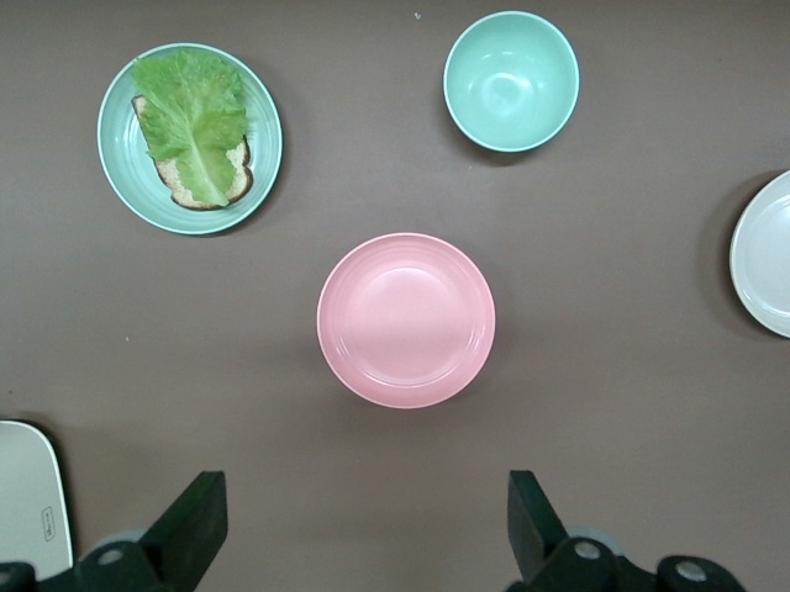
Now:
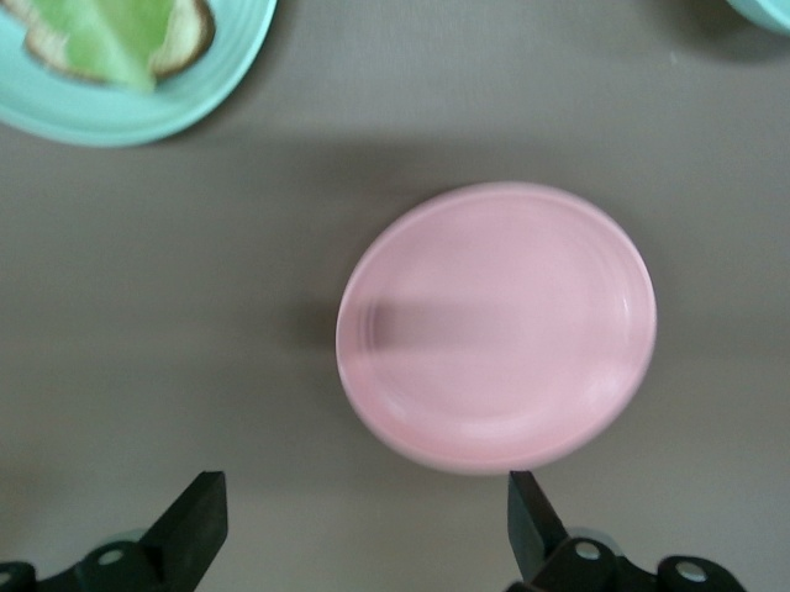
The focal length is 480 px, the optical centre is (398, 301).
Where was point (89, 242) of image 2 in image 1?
[187, 289]
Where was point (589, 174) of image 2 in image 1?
[443, 226]
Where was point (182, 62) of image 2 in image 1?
[238, 194]
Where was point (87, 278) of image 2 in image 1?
[184, 309]
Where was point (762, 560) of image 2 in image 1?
[637, 480]
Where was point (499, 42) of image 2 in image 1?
[384, 170]
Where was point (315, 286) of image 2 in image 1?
[306, 302]
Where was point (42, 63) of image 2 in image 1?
[177, 203]
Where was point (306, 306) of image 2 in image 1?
[302, 315]
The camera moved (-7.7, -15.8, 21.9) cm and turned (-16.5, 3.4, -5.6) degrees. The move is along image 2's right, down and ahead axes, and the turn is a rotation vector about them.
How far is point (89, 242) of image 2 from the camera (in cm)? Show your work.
Match in image 1: (187, 289)
Lens distortion: small
With the camera's turn undone = (187, 289) rotated by (16.5, -3.4, 5.6) degrees = (148, 119)
Disparity in y = 119 - 242 = -123 px
Pixels from centre = 119 - 301 = -182 px
Depth = (focal length * move down - pixels from centre * move ahead) / disparity = (480 * (-15.8) - (-182) * 21.9) / (-123) = (-7584 - (-3985.8)) / (-123) = -3598.2 / (-123) = 29.3 cm
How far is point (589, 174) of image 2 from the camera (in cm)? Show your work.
Match in image 1: (443, 226)
Lens distortion: small
With the camera's turn undone = (443, 226) rotated by (16.5, -3.4, 5.6) degrees = (432, 78)
Disparity in x = 432 - 589 = -157 px
Pixels from centre = 432 - 398 = 34 px
Depth = (focal length * move right - pixels from centre * move ahead) / disparity = (480 * (-7.7) - 34 * 21.9) / (-157) = (-3696 - 744.6) / (-157) = -4440.6 / (-157) = 28.3 cm
